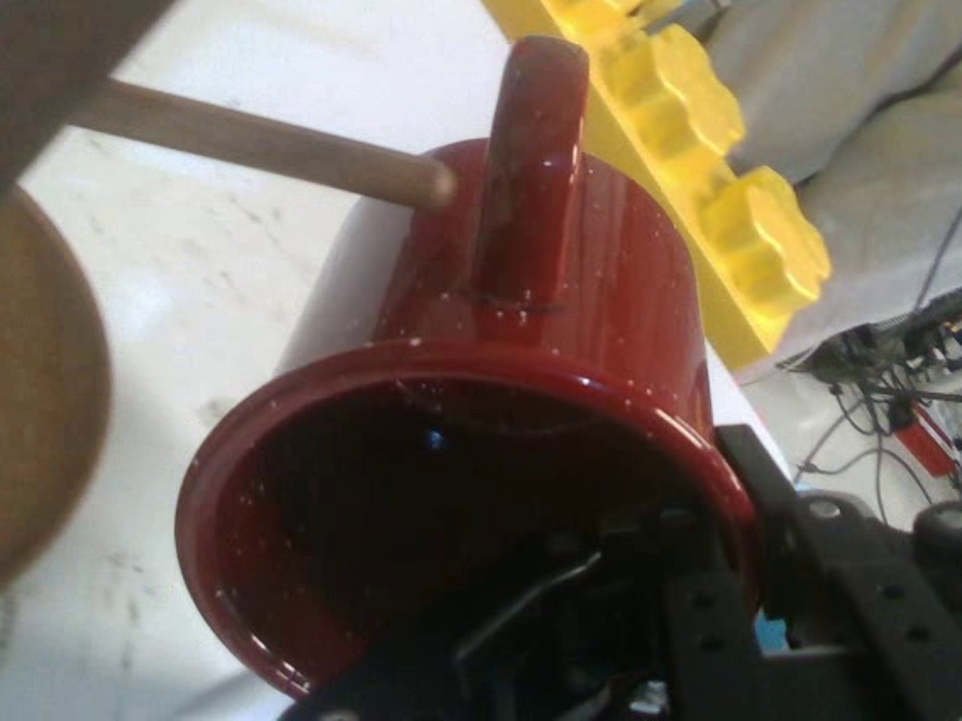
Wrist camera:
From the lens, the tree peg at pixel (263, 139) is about 180mm away.
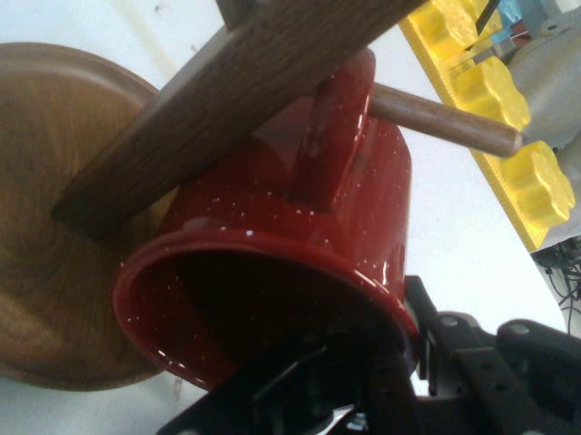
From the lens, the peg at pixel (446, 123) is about 159mm away.
